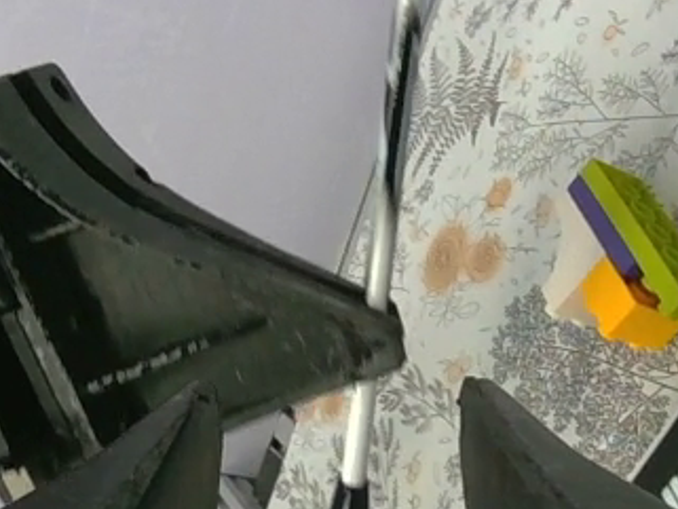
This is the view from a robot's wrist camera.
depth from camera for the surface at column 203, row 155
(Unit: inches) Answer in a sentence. In camera coordinates, the surface at column 203, row 155 has a depth of 28.3 inches.
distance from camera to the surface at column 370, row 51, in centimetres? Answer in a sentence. Along the camera's viewing axis, the surface at column 370, row 51 is 76.0 centimetres out.
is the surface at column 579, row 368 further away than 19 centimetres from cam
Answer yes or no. Yes.
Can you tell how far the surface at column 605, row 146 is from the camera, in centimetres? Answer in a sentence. Seen from the camera, the surface at column 605, row 146 lies at a depth of 46.3 centimetres.
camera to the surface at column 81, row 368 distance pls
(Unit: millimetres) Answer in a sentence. From the lens, the surface at column 81, row 368 is about 222 millimetres away.
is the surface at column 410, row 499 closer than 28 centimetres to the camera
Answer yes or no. No.
